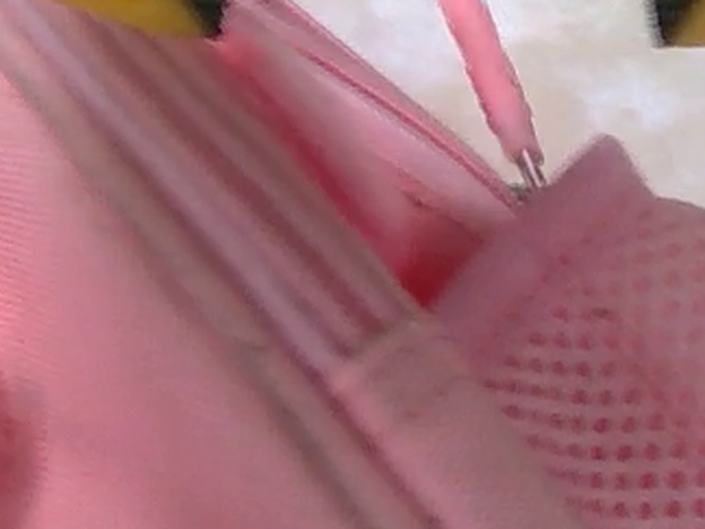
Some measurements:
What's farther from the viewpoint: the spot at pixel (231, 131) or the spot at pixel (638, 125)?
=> The spot at pixel (638, 125).
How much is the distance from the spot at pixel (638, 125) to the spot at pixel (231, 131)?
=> About 0.091 metres.
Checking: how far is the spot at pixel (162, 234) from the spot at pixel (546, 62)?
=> About 0.099 metres.
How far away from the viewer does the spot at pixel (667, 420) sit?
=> About 0.090 metres.
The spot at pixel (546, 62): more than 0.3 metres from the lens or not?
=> No.
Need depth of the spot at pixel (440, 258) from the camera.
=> About 0.099 metres.
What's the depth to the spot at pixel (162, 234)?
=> About 0.089 metres.
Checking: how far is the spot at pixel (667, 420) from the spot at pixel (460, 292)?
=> About 0.027 metres.
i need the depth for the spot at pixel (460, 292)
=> About 0.093 metres.
